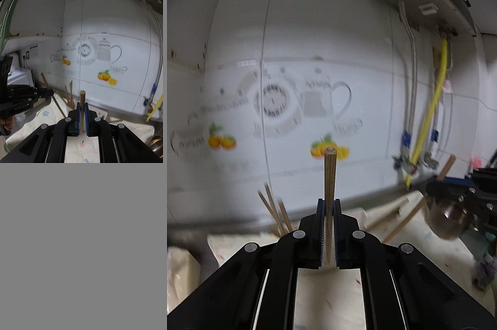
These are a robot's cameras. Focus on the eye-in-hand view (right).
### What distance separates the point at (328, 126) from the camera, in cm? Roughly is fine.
~34 centimeters

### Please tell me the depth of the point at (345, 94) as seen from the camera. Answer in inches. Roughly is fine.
~13 inches

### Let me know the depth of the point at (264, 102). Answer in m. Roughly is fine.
~0.27 meters

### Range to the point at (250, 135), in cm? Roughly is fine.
~28 centimeters

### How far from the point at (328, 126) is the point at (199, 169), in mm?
~312 millimeters

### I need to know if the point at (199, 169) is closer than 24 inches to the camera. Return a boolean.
True

